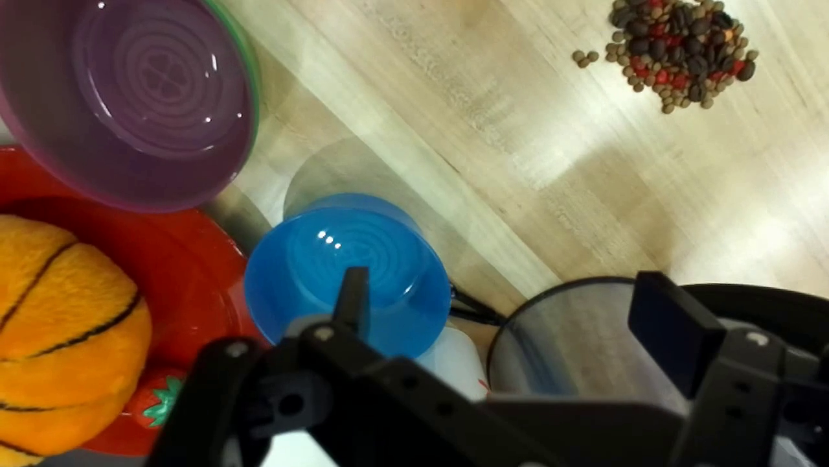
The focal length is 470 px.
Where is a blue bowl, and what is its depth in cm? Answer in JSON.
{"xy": [363, 244], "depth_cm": 31.3}
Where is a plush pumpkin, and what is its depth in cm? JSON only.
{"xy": [65, 337], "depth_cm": 25.3}
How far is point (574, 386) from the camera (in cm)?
27.2
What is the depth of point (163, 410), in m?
0.34
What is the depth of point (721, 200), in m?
0.29
